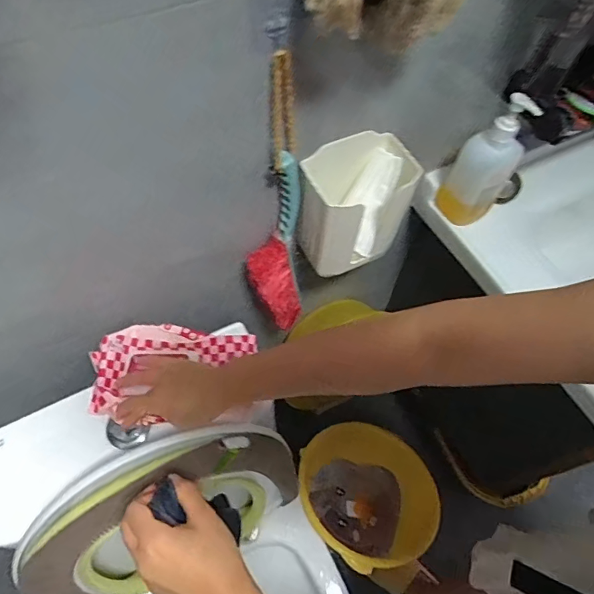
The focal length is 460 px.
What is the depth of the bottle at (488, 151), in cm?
69.2
